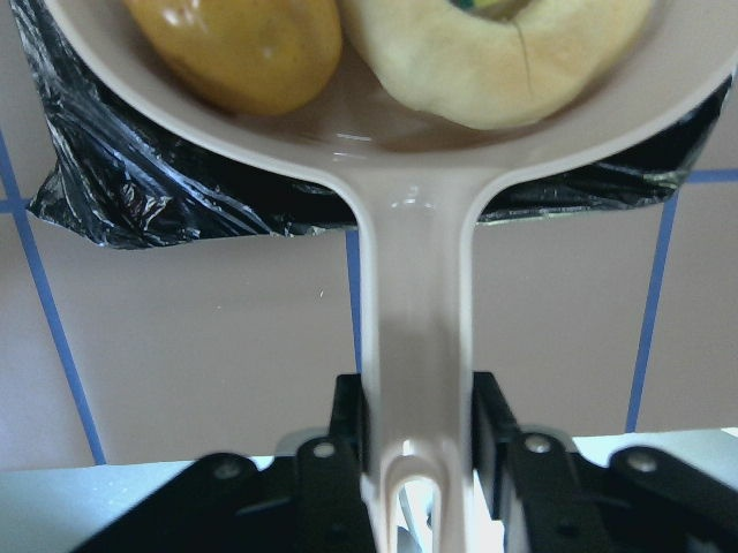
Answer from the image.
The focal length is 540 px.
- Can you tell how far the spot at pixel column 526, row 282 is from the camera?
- 41.9 cm.
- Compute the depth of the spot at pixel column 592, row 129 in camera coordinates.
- 16.4 cm.
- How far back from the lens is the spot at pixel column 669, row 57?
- 16.6 cm.
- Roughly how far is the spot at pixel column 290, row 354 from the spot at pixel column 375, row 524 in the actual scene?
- 29.6 cm.
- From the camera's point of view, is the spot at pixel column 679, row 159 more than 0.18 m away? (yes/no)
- Yes.
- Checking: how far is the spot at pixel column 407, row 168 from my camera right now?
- 15.7 cm.
